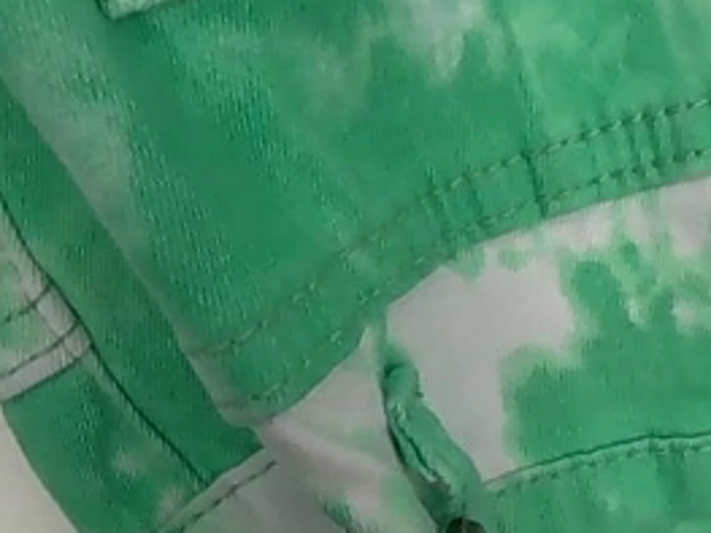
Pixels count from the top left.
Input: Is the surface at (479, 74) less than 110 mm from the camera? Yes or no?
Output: no
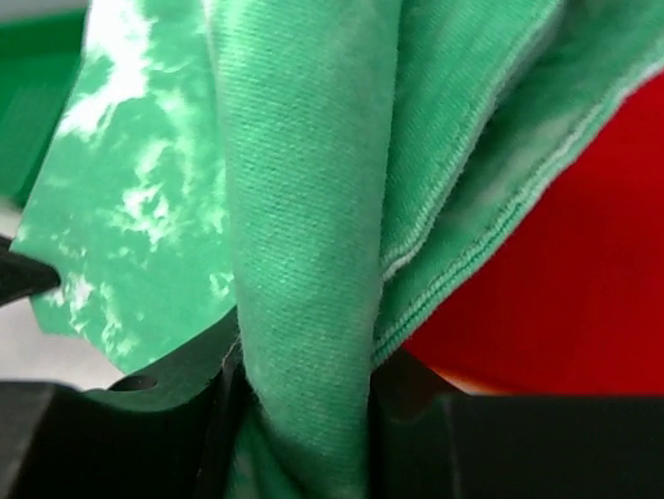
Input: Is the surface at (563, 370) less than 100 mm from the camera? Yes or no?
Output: no
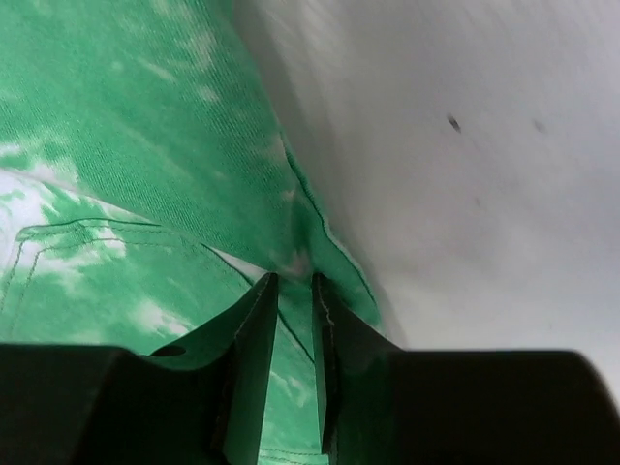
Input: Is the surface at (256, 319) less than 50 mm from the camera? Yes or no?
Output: no
